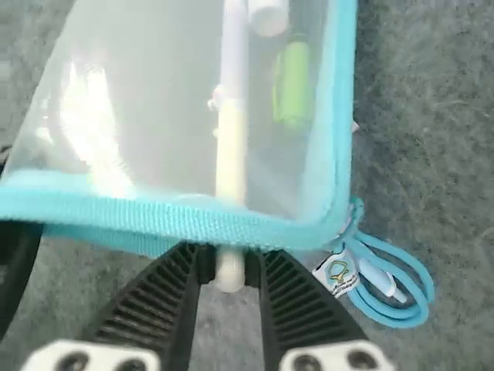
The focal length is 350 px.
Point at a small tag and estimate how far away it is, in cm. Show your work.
Position in the image: (336, 273)
Endpoints: (327, 259), (352, 288)
Size in pixels = sqrt((352 - 327)^2 + (288 - 259)^2) = 38 px
Real size: about 2.4 cm
Depth = focal length * real size / size in pixels = 350 * 2.4 / 38 = 22.1 cm
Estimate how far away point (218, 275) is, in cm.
12.7
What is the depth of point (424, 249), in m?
0.22
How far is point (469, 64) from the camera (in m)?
0.21
